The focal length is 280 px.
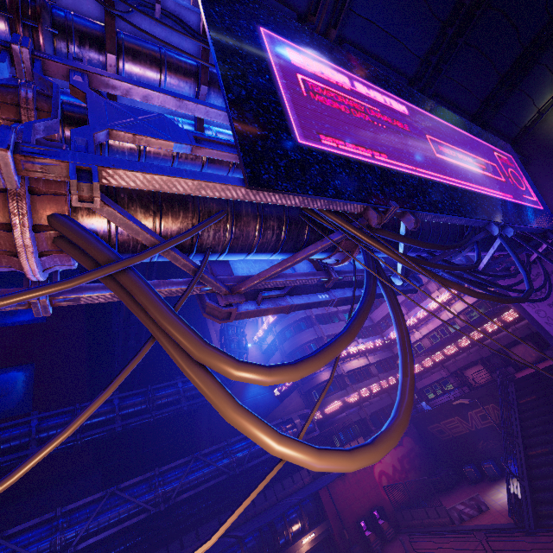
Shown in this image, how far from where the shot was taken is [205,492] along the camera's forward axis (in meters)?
19.1

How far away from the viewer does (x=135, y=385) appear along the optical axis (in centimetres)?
3862

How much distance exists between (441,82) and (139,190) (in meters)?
10.7

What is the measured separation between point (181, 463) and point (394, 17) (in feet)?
86.6

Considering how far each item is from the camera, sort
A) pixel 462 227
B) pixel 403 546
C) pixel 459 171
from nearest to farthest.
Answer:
pixel 459 171, pixel 462 227, pixel 403 546

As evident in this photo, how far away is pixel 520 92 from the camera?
11133 millimetres

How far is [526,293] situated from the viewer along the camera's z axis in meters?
5.50

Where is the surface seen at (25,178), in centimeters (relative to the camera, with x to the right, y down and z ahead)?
(-239, -93, 263)

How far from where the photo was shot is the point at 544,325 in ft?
47.2

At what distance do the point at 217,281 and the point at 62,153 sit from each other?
2.41m

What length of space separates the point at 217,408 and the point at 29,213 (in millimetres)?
2606

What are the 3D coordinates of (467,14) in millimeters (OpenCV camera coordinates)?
(5370, -7391, 7793)

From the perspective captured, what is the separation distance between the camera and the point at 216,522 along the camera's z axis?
18484 mm

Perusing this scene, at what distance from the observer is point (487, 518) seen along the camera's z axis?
17688mm

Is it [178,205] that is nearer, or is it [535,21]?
[178,205]

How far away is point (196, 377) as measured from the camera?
2.59m

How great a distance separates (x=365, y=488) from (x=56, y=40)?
102ft

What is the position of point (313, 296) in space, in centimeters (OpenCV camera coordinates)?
(87, 48, 654)

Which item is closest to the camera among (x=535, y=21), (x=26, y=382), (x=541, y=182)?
(x=535, y=21)

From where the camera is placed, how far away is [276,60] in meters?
4.67

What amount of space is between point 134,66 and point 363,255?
517 centimetres

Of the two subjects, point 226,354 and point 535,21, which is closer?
point 226,354

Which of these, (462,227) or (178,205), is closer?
(178,205)
